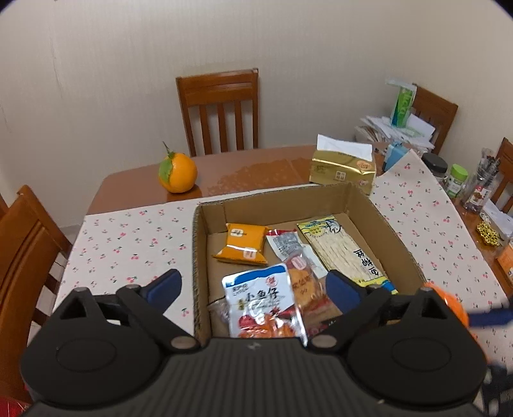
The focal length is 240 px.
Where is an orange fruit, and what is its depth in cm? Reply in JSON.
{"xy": [177, 173], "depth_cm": 43.1}
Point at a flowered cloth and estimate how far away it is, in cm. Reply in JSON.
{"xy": [128, 237], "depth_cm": 37.7}
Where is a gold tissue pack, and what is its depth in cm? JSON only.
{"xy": [343, 170], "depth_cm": 43.2}
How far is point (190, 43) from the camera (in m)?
0.851
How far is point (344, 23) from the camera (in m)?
0.859
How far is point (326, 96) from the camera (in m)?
1.144
